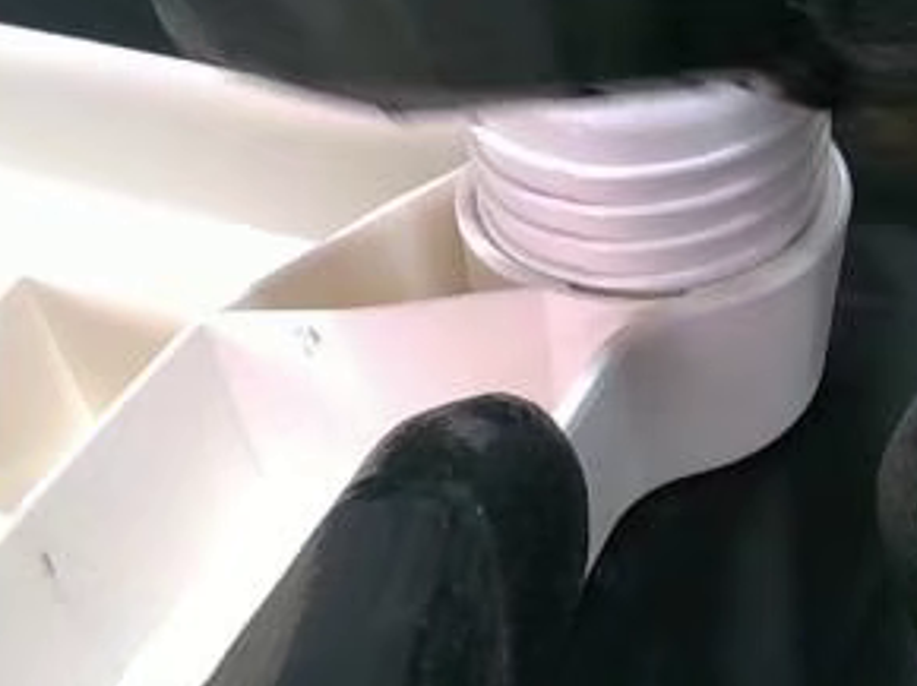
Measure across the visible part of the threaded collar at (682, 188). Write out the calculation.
Actual size: about 4.9 cm
Endpoints: (460, 216), (830, 171)
Apparent size = sqrt((830 - 460)^2 + (216 - 171)^2) = 373 px
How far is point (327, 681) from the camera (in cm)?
6.2
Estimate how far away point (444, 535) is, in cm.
7.2
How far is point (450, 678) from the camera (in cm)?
6.4
